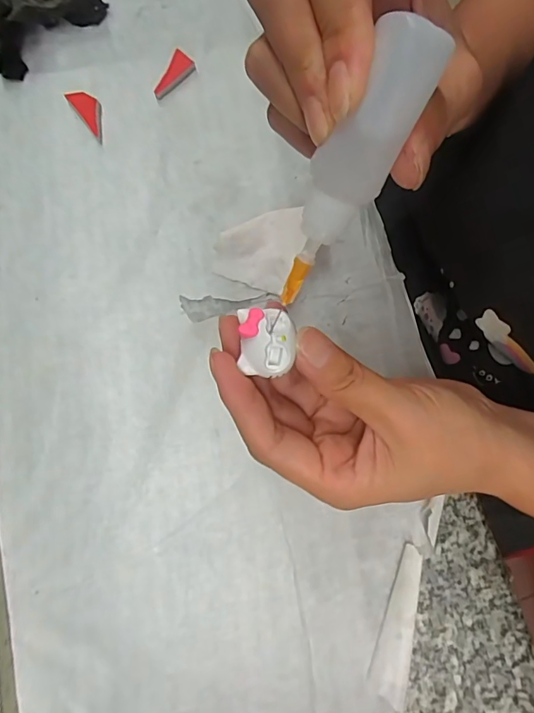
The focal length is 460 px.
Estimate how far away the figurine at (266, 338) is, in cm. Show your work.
Edges: (266, 308), (266, 378)
True size ≈ 2.6 cm
Size in the image = 378 - 308 = 70 px
Distance = focal length · true size / size in the image = 460 · 2.6 / 70 = 17.1 cm
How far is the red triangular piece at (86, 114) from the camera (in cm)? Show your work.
Edges: (64, 94), (102, 142)
True size ≈ 3.9 cm
Size in the image = √((102 - 64)² + (142 - 94)²) = 61 px
Distance = focal length · true size / size in the image = 460 · 3.9 / 61 = 29.4 cm
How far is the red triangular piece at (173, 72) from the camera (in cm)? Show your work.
Edges: (192, 59), (155, 96)
True size ≈ 3.4 cm
Size in the image = √((192 - 155)² + (96 - 59)²) = 52 px
Distance = focal length · true size / size in the image = 460 · 3.4 / 52 = 30.1 cm
